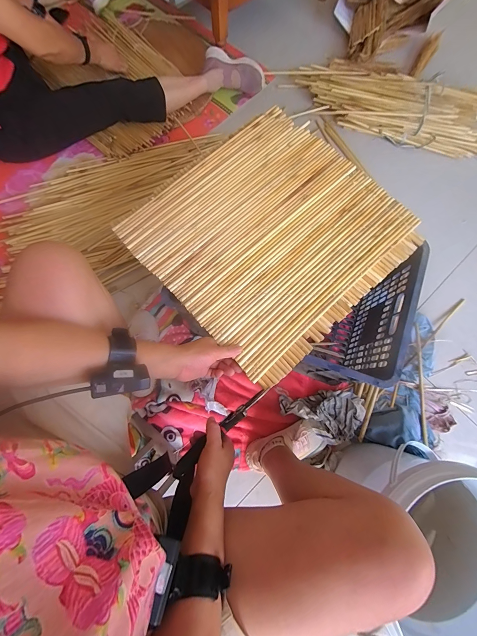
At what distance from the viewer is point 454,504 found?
55.9 cm

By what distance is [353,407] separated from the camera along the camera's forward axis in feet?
2.257

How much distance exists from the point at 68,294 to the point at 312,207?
49.2cm

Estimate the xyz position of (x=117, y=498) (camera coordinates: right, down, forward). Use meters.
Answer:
(-0.133, 0.199, 0.294)

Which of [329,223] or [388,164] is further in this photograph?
[388,164]

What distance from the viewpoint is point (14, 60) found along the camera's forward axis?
793 millimetres

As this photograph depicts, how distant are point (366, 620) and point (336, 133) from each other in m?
1.306

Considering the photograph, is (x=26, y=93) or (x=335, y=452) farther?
(x=26, y=93)

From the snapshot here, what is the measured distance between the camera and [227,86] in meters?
1.021

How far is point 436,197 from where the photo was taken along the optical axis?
0.957 m

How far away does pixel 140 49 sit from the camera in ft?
3.501

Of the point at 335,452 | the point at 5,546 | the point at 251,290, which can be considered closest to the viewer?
the point at 5,546

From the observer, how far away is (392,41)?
113.7 cm

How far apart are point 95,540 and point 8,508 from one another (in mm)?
78

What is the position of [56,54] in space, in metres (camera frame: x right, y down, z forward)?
(-0.530, -0.765, 0.776)

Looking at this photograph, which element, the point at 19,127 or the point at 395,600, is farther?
the point at 19,127

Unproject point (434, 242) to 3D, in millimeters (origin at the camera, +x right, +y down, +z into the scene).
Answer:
(672, -261, 916)

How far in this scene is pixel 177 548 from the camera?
313mm

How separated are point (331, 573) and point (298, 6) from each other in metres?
2.129

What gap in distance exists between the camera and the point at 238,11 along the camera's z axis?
140.9 centimetres

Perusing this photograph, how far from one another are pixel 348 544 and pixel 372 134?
4.055 ft

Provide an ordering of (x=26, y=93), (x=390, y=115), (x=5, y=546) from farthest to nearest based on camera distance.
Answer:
(x=390, y=115)
(x=26, y=93)
(x=5, y=546)

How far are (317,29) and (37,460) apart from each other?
2.058 m
